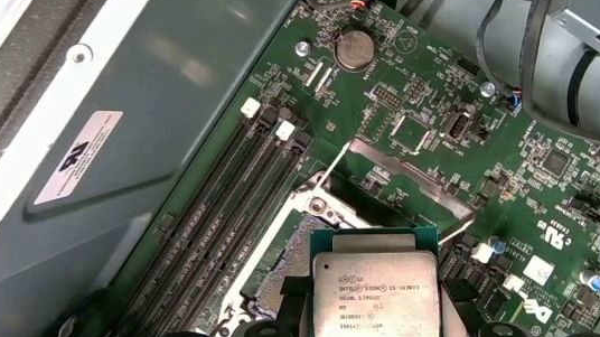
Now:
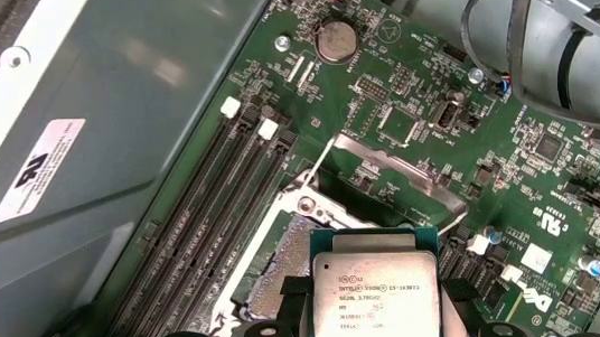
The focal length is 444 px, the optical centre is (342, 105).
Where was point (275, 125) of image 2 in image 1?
[292, 127]
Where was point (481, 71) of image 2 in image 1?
[493, 85]
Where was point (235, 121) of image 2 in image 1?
[254, 121]
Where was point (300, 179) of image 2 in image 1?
[313, 180]
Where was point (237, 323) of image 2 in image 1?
[245, 315]
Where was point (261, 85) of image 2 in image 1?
[280, 88]
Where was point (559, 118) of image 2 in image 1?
[567, 134]
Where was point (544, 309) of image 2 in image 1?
[544, 320]
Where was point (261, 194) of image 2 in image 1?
[274, 192]
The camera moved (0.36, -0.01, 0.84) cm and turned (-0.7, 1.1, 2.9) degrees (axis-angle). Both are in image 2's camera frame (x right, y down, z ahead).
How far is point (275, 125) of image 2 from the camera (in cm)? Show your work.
Same point in image 1: (292, 127)
Lens distortion: small
With the camera's turn undone = (292, 127) rotated by (0.7, -1.1, -2.9) degrees = (284, 124)
Disparity in x = 284 - 275 = 9 px, too small to triangulate
Depth ≈ 20.7 cm
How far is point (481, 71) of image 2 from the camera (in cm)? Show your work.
Same point in image 1: (493, 85)
Lens distortion: small
With the camera's turn undone = (493, 85) rotated by (0.7, -1.1, -2.9) degrees = (482, 72)
Disparity in x = 482 - 481 = 1 px, too small to triangulate
Depth ≈ 22.9 cm
